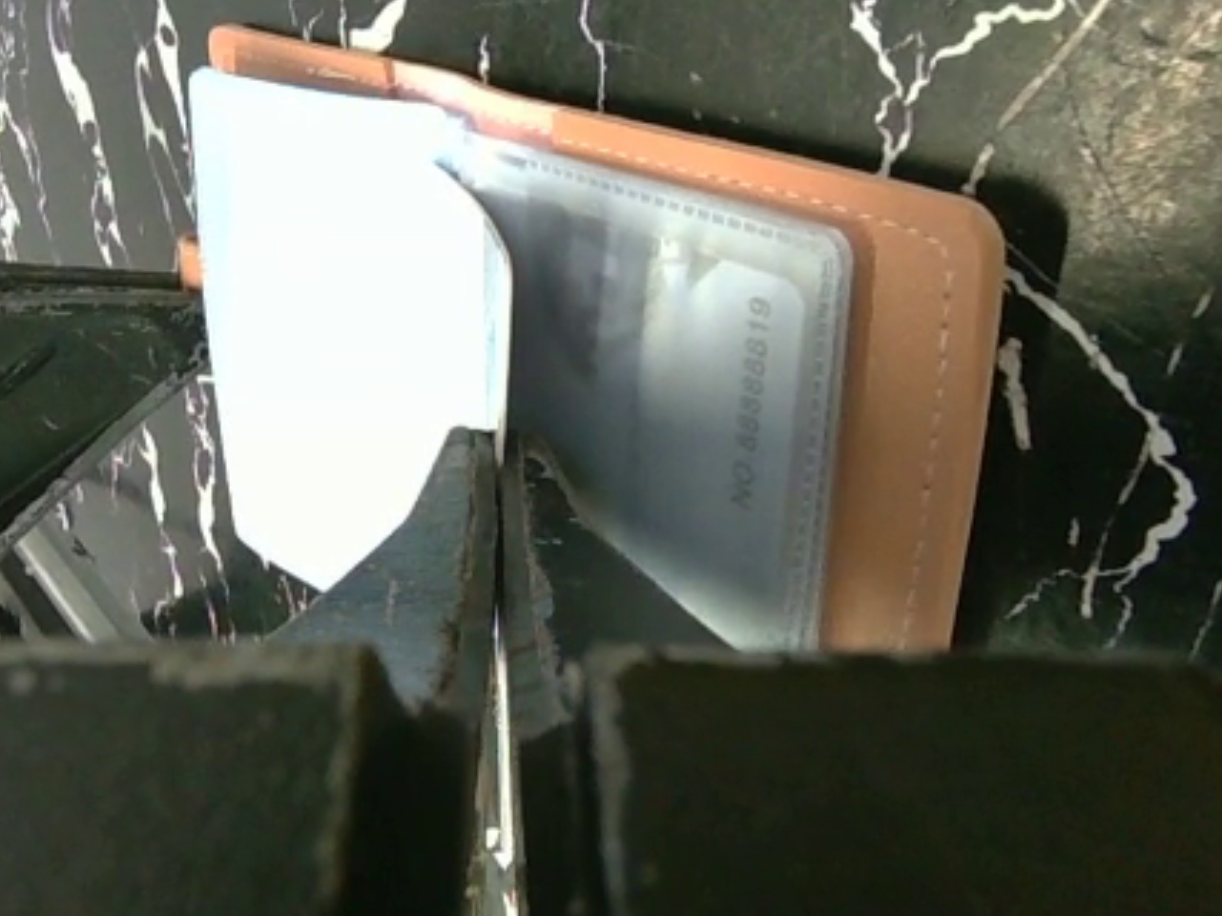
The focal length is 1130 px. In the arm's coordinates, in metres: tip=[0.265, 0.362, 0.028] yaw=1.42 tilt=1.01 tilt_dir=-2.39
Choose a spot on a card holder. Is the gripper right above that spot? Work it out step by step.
Card holder: pixel (922, 247)
Where the gripper would land: (595, 432)
Error right in the picture ≈ 0.051 m
Error up in the picture ≈ 0.038 m
Picture right, in the arm's axes = (cos(yaw), sin(yaw)) = (cos(1.42), sin(1.42)) = (0.150, 0.989)
Picture up, in the arm's axes = (-sin(yaw), cos(yaw)) = (-0.989, 0.150)
Move = error right × picture right + error up × picture up = 0.051 × (0.150, 0.989) + 0.038 × (-0.989, 0.150) = (-0.030, 0.056) m
New position = tip + move = (0.265, 0.362) + (-0.030, 0.056) = (0.235, 0.418) m
Length of the move = √((-0.030)² + 0.056²) = 0.064 m
Lined up (within 0.02 m)? 0.064 ≥ 0.02, so no
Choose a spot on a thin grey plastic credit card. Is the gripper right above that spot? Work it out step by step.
Thin grey plastic credit card: pixel (682, 313)
Where the gripper would land: (595, 432)
Error right in the picture ≈ 0.023 m
Error up in the picture ≈ 0.025 m
Picture right, in the arm's axes = (cos(yaw), sin(yaw)) = (cos(1.42), sin(1.42)) = (0.150, 0.989)
Picture up, in the arm's axes = (-sin(yaw), cos(yaw)) = (-0.989, 0.150)
Move = error right × picture right + error up × picture up = 0.023 × (0.150, 0.989) + 0.025 × (-0.989, 0.150) = (-0.021, 0.026) m
New position = tip + move = (0.265, 0.362) + (-0.021, 0.026) = (0.244, 0.388) m
Length of the move = √((-0.021)² + 0.026²) = 0.033 m
Lined up (within 0.02 m)? 0.033 ≥ 0.02, so no
